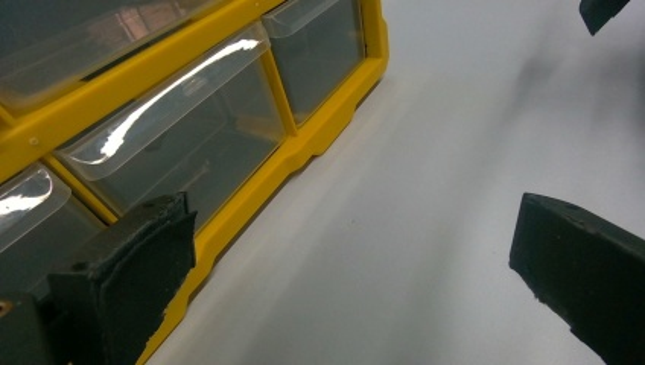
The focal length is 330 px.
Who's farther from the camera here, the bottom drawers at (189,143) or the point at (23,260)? The bottom drawers at (189,143).
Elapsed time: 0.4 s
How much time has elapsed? 0.4 s
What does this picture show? It shows a yellow storage unit with clear drawers beside a bare grey-white surface, with black gripper fingers at the edges of the view.
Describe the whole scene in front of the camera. A yellow-framed organizer with clear plastic drawers runs diagonally across the left side of the view, next to a plain grey-white surface. Dark gripper fingers come in from the lower left and the right edge. A small part of another dark object shows at the top right corner.
